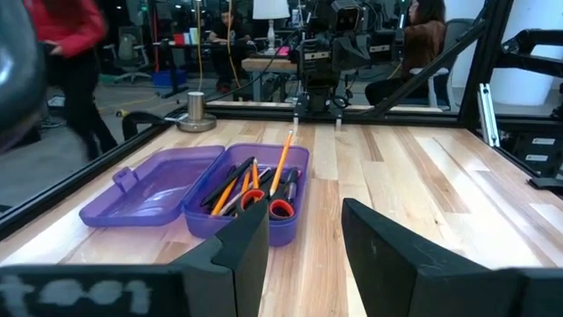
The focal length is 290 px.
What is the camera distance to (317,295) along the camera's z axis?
268 millimetres

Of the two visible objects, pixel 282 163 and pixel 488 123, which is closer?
pixel 282 163

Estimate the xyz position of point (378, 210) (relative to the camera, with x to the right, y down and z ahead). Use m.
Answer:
(0.133, 0.071, 0.392)

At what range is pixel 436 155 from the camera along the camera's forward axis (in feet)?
1.826

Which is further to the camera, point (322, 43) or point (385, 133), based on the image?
point (385, 133)

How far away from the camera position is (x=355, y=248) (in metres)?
0.091

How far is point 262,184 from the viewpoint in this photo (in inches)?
16.35

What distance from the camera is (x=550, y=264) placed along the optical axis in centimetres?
30.1

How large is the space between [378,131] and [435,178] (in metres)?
0.231

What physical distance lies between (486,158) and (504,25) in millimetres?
296

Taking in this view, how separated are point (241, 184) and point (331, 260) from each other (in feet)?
0.598

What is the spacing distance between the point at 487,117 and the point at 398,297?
721 millimetres

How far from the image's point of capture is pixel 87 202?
40.8 cm

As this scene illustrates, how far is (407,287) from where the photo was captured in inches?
2.46

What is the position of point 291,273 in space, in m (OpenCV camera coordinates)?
(0.010, 0.117, 0.291)

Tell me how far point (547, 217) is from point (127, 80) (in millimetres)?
5723

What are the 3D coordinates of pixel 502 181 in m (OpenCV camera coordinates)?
(0.359, 0.037, 0.463)

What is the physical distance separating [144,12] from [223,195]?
4.766m

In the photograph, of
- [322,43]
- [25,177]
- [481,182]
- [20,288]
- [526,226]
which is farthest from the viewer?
[25,177]

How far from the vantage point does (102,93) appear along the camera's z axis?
4.570 meters

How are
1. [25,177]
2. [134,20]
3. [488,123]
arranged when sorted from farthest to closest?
[134,20] → [25,177] → [488,123]

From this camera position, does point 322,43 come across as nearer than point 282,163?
No

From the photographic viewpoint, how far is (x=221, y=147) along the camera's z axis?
0.507 m
